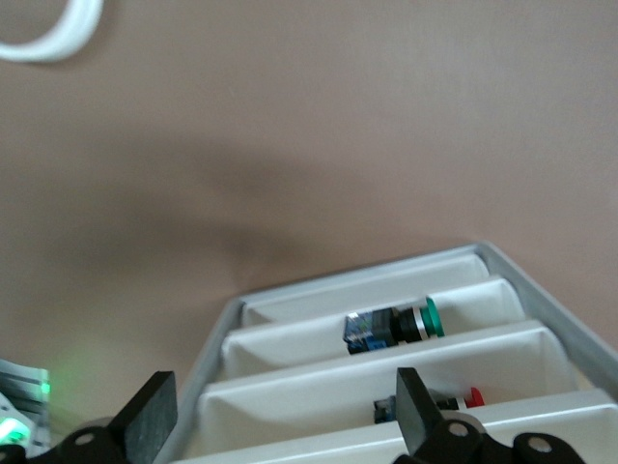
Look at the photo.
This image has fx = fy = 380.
By my estimate, pixel column 12, row 243 is 42.9 cm from the camera.
The image puts the green-capped button located at column 396, row 326 at a depth of 30.5 cm.
From pixel column 471, row 273 to the green-capped button located at column 396, row 326 it is 11.1 cm.
Between pixel column 471, row 273 and pixel column 105, row 308, the one more in the foreground is pixel column 471, row 273.
Pixel column 387, row 77 and pixel column 347, row 450 differ in depth, and the closer of them is pixel column 347, row 450.
